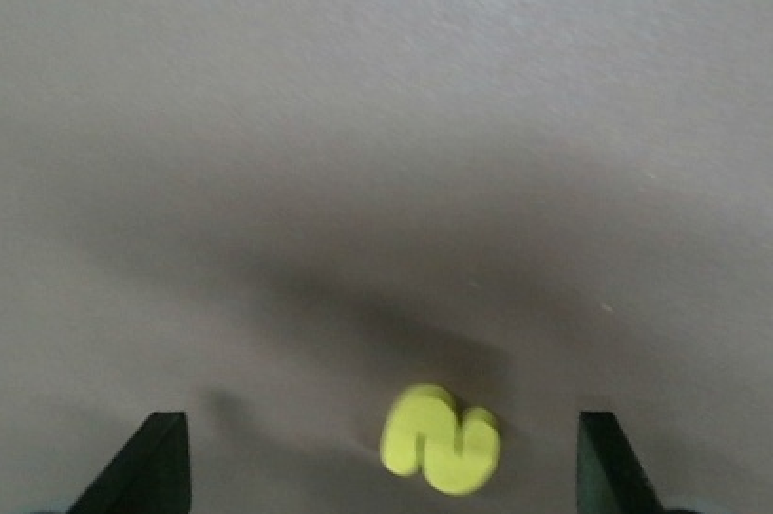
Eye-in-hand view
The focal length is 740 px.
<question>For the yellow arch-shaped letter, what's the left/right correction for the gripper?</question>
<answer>right: 1.0 cm</answer>
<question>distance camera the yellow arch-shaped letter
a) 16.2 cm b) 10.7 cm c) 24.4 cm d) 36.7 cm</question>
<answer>a) 16.2 cm</answer>
